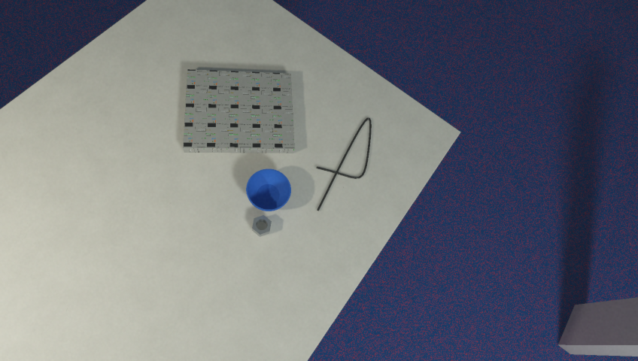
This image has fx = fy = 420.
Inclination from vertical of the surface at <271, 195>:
90°
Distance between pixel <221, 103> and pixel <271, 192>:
24.7 cm
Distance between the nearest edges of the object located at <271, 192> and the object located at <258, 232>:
0.9 cm
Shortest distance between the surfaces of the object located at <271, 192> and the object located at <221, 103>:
5.8 cm
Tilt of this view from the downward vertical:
23°
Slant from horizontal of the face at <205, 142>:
0°
